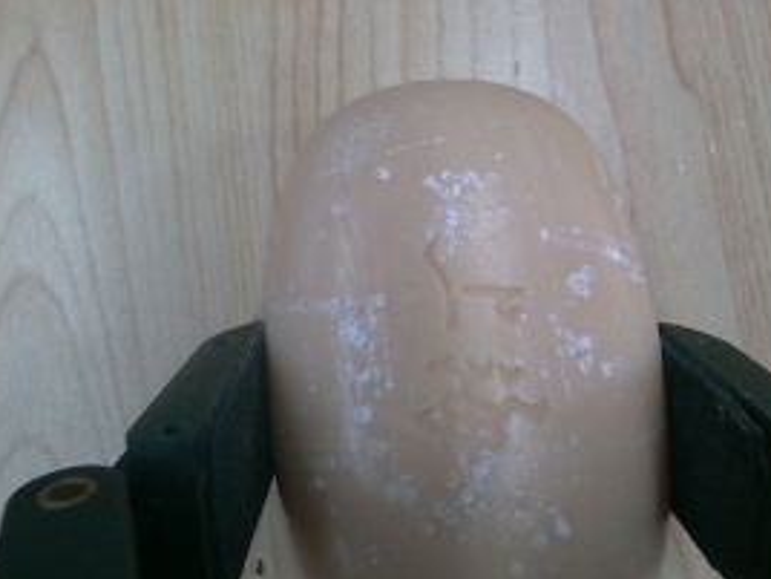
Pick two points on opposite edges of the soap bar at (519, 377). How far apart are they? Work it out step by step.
True span ≈ 4.8 cm
Edges: (273, 398), (660, 366)
Apparent span = sqrt((660 - 273)^2 + (398 - 366)^2) = 388 px
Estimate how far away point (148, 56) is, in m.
0.123
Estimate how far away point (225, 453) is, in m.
0.070
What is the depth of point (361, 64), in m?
0.124
